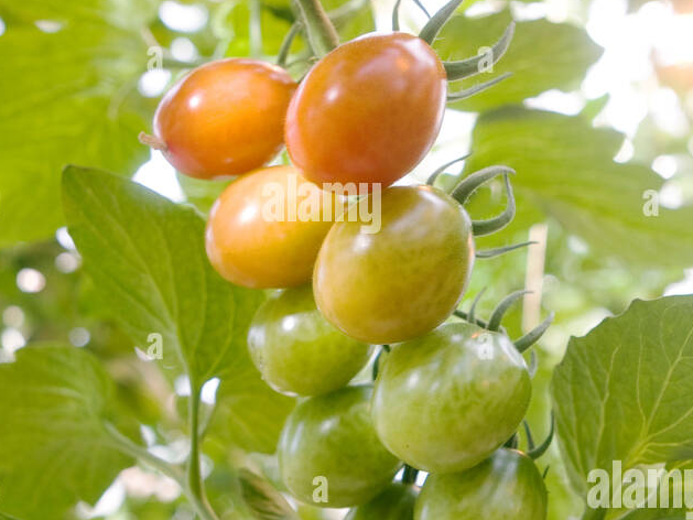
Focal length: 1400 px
How far is it from the ripe red tomato located at (367, 110) over to the tomato cluster located at (358, 307)? Answer in m. Round it. Return JSON. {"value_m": 0.04}
Measured side to side, is the green unripe tomato located at (450, 397) larger than 0.041 metres? Return JSON. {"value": false}
More than 0.014 metres wide: is that true of the ripe red tomato located at (367, 110)? Return JSON. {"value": true}
